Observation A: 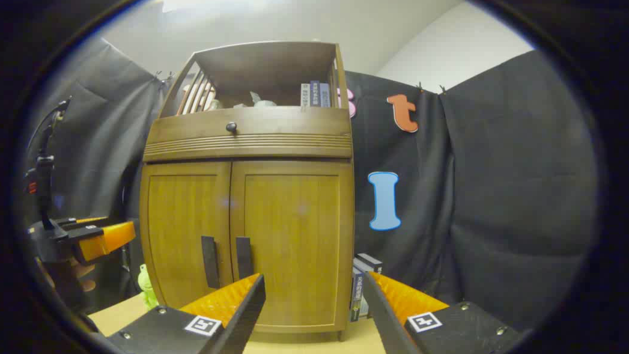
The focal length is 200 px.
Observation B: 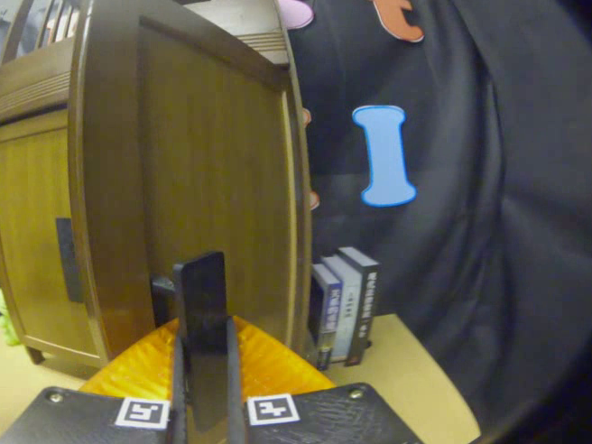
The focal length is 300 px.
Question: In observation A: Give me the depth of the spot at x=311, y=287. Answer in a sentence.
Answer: Measured from the camera, the spot at x=311, y=287 is 38.5 centimeters away.

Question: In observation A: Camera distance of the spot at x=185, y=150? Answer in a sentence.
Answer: The camera is separated from the spot at x=185, y=150 by 40.3 centimeters.

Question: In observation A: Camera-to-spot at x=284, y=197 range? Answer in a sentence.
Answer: The camera sees the spot at x=284, y=197 at a depth of 41.9 centimeters.

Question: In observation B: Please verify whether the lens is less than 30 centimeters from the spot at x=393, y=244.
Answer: no

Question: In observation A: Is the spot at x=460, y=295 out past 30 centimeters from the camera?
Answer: yes

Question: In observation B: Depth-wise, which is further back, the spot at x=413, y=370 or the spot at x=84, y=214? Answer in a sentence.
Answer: As for the spot at x=413, y=370 and the spot at x=84, y=214, the farther away is the spot at x=413, y=370.

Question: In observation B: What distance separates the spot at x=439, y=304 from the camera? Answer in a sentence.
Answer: The spot at x=439, y=304 sits 81.2 centimeters from the camera.

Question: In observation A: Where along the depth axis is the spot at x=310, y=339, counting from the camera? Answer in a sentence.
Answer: The spot at x=310, y=339 is at a depth of 41.9 centimeters.

